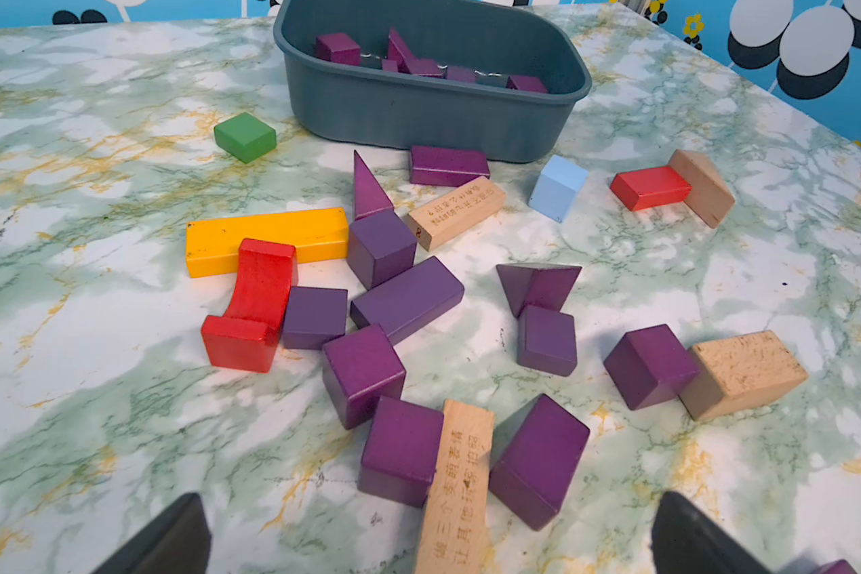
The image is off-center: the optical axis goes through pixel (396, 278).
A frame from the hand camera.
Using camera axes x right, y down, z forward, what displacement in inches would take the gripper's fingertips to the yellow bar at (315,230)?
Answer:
(-2.5, -2.6, 7.1)
